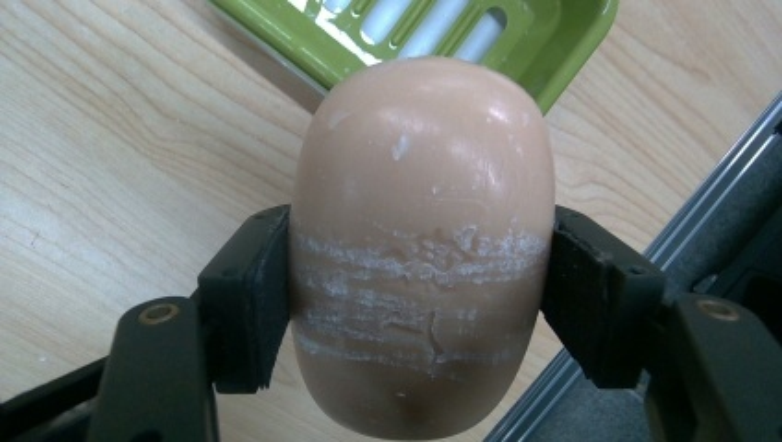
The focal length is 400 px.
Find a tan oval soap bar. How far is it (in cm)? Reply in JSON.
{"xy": [421, 207], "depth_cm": 6.6}
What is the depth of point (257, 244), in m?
0.076
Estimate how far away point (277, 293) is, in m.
0.078
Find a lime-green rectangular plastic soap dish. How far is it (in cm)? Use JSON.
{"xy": [533, 39], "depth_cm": 15.4}
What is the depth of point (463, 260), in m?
0.069
